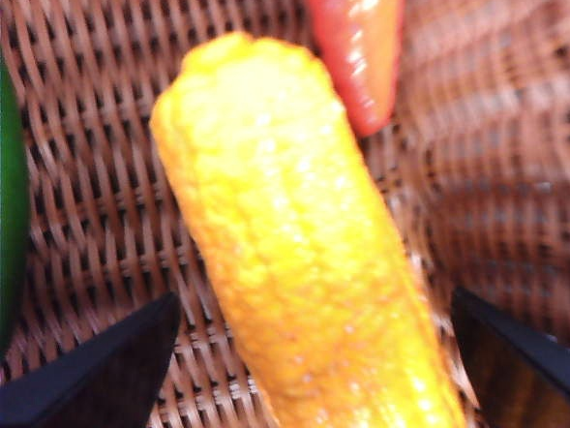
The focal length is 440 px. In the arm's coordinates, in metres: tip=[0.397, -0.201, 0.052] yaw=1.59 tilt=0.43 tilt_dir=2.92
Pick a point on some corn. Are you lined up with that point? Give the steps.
Corn: pixel (299, 255)
Spot straight below the gripper: (320, 301)
Gap right in the image ≈ -0.008 m
Gap up in the image ≈ 0.016 m
Image right, in the arm's axes = (cos(yaw), sin(yaw)) = (cos(1.59), sin(1.59)) = (-0.019, 1.000)
Image up, in the arm's axes = (-sin(yaw), cos(yaw)) = (-1.000, -0.019)
Move = gap right × image right + gap up × image up = -0.008 × (-0.019, 1.000) + 0.016 × (-1.000, -0.019) = (-0.016, -0.008) m
Target = tip + move = (0.397, -0.201) + (-0.016, -0.008) = (0.381, -0.209) m
Length of the move = √((-0.016)² + (-0.008)²) = 0.018 m
Lined up (within 0.02 m)? 0.018 < 0.02, so yes
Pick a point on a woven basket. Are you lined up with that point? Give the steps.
Woven basket: pixel (483, 158)
Spot straight below the gripper: (320, 301)
Gap right in the image ≈ 0.042 m
Gap up in the image ≈ 0.039 m
Image right, in the arm's axes = (cos(yaw), sin(yaw)) = (cos(1.59), sin(1.59)) = (-0.019, 1.000)
Image up, in the arm's axes = (-sin(yaw), cos(yaw)) = (-1.000, -0.019)
Move = gap right × image right + gap up × image up = 0.042 × (-0.019, 1.000) + 0.039 × (-1.000, -0.019) = (-0.040, 0.041) m
Target = tip + move = (0.397, -0.201) + (-0.040, 0.041) = (0.357, -0.160) m
Length of the move = √((-0.040)² + 0.041²) = 0.057 m
Lined up (within 0.02 m)? 0.057 ≥ 0.02, so no
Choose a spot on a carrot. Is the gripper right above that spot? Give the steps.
Carrot: pixel (359, 31)
Spot straight below the gripper: (320, 301)
Gap right in the image ≈ 0.009 m
Gap up in the image ≈ 0.072 m
Image right, in the arm's axes = (cos(yaw), sin(yaw)) = (cos(1.59), sin(1.59)) = (-0.019, 1.000)
Image up, in the arm's axes = (-sin(yaw), cos(yaw)) = (-1.000, -0.019)
Move = gap right × image right + gap up × image up = 0.009 × (-0.019, 1.000) + 0.072 × (-1.000, -0.019) = (-0.072, 0.008) m
Target = tip + move = (0.397, -0.201) + (-0.072, 0.008) = (0.325, -0.193) m
Length of the move = √((-0.072)² + 0.008²) = 0.072 m
Lined up (within 0.02 m)? 0.072 ≥ 0.02, so no
